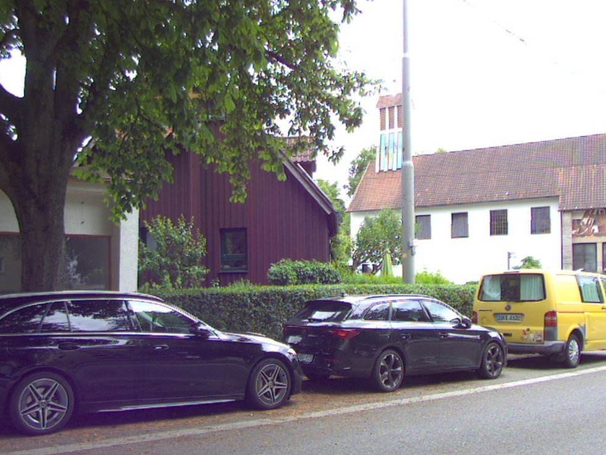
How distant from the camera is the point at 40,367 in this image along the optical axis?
584 cm

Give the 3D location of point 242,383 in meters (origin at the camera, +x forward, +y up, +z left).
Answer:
(7.41, -1.87, 0.75)

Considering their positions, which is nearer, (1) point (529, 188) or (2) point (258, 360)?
(2) point (258, 360)

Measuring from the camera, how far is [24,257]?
341 inches

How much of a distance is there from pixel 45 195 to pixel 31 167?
1.46 feet

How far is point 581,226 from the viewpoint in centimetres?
5145

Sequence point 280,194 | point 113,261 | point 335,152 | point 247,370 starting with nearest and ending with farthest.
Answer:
point 247,370, point 335,152, point 113,261, point 280,194

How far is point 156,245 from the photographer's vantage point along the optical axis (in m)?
17.0

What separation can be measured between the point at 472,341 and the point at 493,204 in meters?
47.5

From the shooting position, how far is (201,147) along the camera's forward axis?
1129 cm

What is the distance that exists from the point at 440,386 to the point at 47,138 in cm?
701

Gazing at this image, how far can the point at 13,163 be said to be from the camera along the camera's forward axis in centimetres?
875

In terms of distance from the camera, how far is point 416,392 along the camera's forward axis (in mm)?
8779

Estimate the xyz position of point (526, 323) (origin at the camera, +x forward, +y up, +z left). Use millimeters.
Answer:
(12668, -1888, -4452)

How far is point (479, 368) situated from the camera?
10973mm

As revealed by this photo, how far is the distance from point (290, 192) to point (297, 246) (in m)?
1.67

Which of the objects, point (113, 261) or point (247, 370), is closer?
point (247, 370)

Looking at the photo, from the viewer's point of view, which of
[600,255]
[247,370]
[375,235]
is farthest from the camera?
[600,255]

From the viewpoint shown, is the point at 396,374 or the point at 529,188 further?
the point at 529,188

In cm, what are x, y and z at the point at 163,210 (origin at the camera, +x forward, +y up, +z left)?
(1825, 49, 427)

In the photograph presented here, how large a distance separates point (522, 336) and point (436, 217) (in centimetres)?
4576

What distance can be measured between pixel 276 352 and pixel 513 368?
19.1 ft

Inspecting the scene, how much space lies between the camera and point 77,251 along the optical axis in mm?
16943
